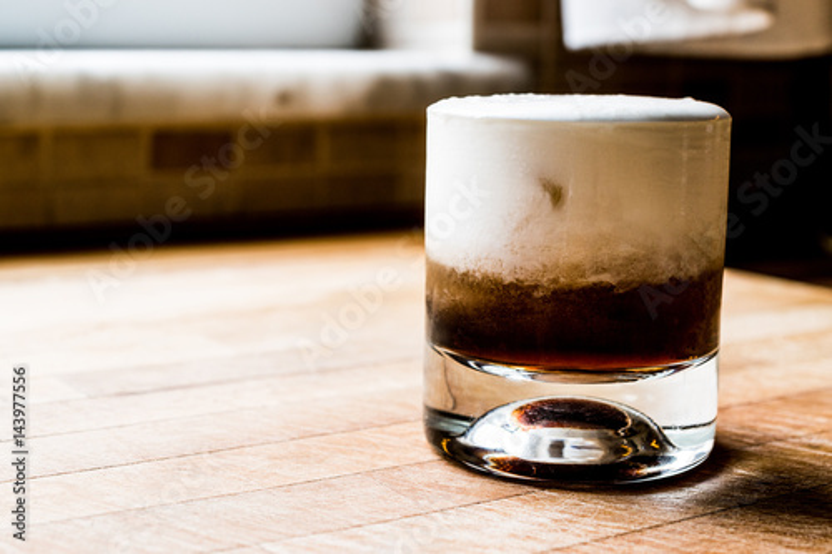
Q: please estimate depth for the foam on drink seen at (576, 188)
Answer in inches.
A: 16 in
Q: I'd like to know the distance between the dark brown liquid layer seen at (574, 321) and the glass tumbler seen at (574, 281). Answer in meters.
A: 0.01 m
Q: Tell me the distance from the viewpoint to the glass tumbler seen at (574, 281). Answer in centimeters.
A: 40 cm
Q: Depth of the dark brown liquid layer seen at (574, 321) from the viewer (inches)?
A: 16 in
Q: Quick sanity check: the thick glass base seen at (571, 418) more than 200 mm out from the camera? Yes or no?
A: yes
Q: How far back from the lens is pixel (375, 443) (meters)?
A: 0.46 m
